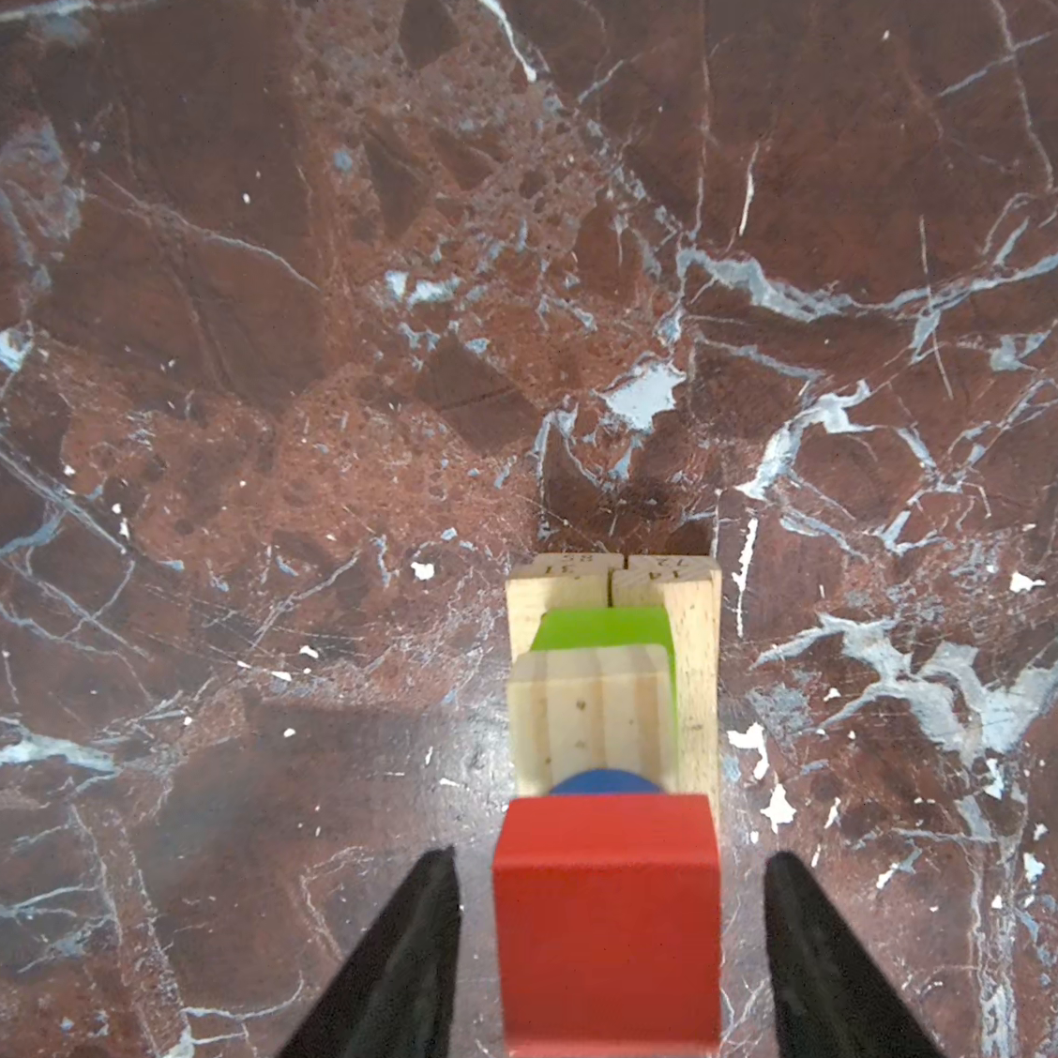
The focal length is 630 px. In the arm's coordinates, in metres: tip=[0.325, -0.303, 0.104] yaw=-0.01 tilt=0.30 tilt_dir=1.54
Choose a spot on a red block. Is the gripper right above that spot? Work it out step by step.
Red block: pixel (606, 873)
Where the gripper would land: (612, 899)
Offset right in the picture: about -0.001 m
Offset up in the picture: about 0.011 m
Picture right, in the arm's axes = (cos(yaw), sin(yaw)) = (cos(-0.01), sin(-0.01)) = (1.000, -0.010)
Picture up, in the arm's axes = (-sin(yaw), cos(yaw)) = (0.010, 1.000)
Move = offset right * picture right + offset up * picture up = -0.001 * (1.000, -0.010) + 0.011 * (0.010, 1.000) = (-0.001, 0.011) m
Target = tip + move = (0.325, -0.303) + (-0.001, 0.011) = (0.324, -0.292) m
Length of the move = sqrt((-0.001)^2 + 0.011^2) = 0.011 m
Lined up (within 0.02 m)? 0.011 < 0.02, so yes
